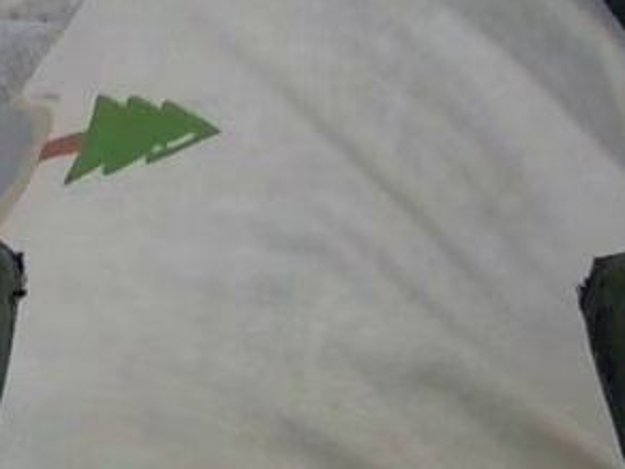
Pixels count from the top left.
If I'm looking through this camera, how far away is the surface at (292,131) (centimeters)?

25.3

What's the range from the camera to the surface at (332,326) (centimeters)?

20.4

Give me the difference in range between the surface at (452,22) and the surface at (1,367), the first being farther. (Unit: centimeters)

21.2

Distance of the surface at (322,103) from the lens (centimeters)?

26.3

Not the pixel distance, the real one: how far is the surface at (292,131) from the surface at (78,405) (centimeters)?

10.2

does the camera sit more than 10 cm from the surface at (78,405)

Yes

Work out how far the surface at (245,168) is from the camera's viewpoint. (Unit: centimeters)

24.1

